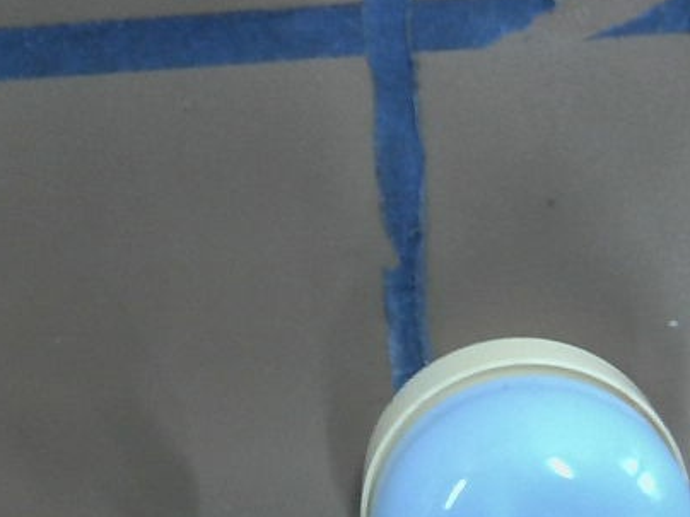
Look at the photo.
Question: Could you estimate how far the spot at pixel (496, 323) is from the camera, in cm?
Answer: about 15.9 cm

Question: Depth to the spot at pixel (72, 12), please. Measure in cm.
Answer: about 15.4 cm

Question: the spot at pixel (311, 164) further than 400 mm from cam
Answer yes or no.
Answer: no

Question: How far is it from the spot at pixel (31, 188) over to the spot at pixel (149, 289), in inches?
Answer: about 1.2 in

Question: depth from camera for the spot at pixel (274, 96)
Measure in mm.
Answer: about 154 mm

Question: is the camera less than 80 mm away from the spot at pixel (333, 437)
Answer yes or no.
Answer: no

